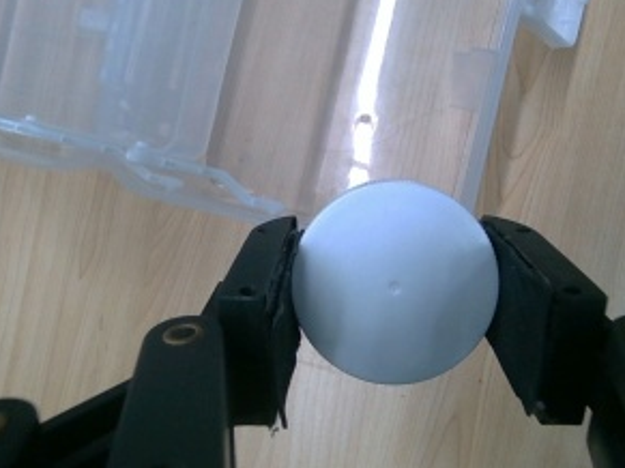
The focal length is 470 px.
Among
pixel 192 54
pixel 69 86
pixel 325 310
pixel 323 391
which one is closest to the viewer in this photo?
pixel 325 310

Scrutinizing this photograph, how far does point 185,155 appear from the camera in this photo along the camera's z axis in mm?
341

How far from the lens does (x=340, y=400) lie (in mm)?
315

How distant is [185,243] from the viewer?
1.122ft

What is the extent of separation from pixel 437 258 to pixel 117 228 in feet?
1.046

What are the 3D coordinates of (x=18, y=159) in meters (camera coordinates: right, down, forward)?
(-0.229, -0.058, 0.376)

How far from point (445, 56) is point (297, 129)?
0.356 feet

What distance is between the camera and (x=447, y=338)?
8.5 centimetres

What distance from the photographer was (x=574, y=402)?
0.073m

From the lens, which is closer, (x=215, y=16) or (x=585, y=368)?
(x=585, y=368)

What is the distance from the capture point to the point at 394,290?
85mm

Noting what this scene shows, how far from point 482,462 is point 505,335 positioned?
254 millimetres

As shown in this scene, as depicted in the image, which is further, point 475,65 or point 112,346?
point 112,346

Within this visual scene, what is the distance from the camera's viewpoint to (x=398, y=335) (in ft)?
0.280

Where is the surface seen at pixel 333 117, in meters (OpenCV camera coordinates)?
(0.015, -0.079, 0.313)

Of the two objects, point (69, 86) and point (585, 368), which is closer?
point (585, 368)

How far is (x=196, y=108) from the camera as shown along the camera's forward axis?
1.110ft

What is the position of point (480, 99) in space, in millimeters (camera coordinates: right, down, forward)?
(107, -86, 290)

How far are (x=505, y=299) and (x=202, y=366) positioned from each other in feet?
0.182

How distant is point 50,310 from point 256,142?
0.207m

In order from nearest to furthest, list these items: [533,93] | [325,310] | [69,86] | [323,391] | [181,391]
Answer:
[181,391]
[325,310]
[533,93]
[323,391]
[69,86]

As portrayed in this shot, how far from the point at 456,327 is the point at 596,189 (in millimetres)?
244

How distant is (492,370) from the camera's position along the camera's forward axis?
29.0cm
